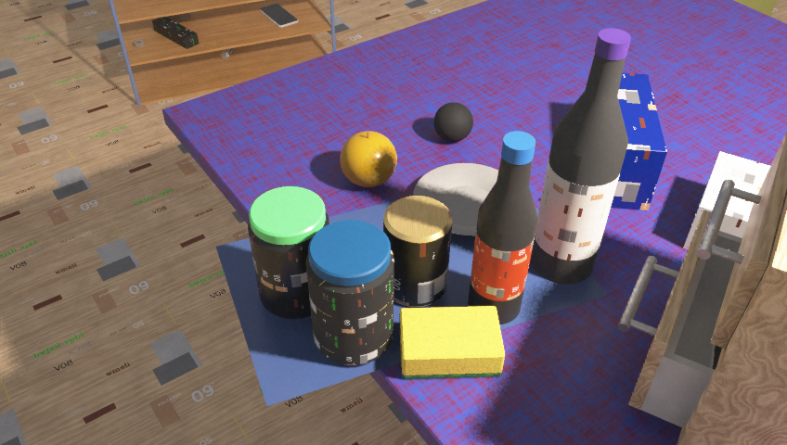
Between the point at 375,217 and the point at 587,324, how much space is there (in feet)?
0.973

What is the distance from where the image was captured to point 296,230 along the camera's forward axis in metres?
0.732

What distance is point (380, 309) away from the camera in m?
0.721

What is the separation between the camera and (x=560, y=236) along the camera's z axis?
0.812 metres

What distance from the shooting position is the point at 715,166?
2.988 feet

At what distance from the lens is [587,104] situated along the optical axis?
2.361 ft

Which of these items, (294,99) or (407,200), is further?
(294,99)

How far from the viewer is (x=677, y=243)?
0.910 meters

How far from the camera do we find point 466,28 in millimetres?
1315

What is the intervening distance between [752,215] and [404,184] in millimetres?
441

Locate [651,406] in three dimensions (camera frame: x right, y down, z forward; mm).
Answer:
(249, 177, 703)

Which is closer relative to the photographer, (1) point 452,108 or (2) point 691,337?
(2) point 691,337

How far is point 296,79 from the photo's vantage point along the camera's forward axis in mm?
1184

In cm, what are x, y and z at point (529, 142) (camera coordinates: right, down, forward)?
(12.6, -7.4, 67.5)

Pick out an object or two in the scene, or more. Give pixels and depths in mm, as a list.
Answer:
- ball [453, 121]: 1021 mm
- jar [284, 247]: 738 mm

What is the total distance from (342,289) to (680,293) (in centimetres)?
31.7

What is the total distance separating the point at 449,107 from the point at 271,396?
19.26 inches

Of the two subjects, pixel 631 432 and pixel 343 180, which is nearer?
pixel 631 432
